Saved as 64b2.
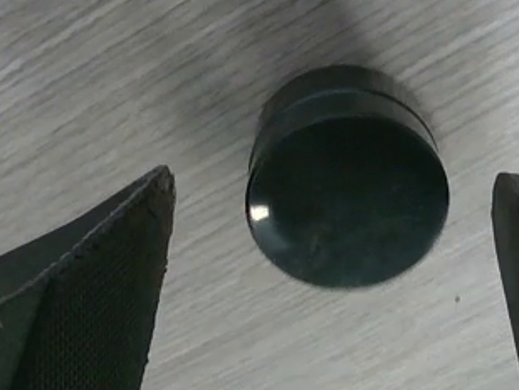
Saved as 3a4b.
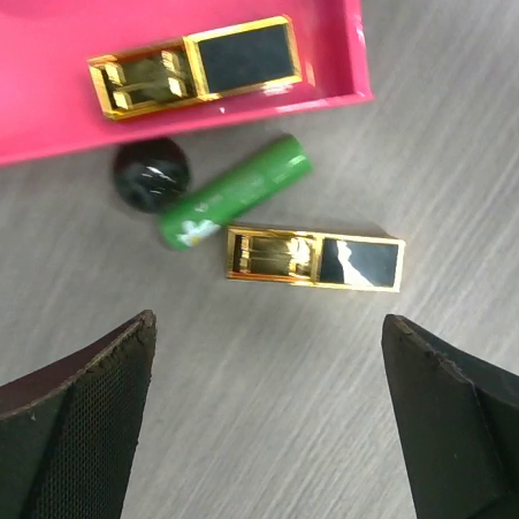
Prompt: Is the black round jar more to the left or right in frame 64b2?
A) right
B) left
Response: A) right

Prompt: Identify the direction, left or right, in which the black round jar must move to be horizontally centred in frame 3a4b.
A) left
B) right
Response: B) right

